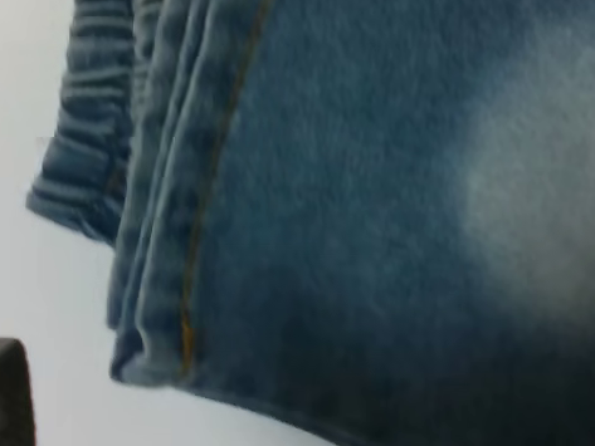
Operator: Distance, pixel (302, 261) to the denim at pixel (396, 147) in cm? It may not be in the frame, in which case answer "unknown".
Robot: 4.5cm
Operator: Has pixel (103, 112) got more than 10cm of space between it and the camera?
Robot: yes
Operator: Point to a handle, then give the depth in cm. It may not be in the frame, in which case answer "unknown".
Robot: unknown
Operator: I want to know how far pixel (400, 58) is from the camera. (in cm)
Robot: 21.6cm
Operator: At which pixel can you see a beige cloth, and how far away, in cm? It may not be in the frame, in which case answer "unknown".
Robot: unknown
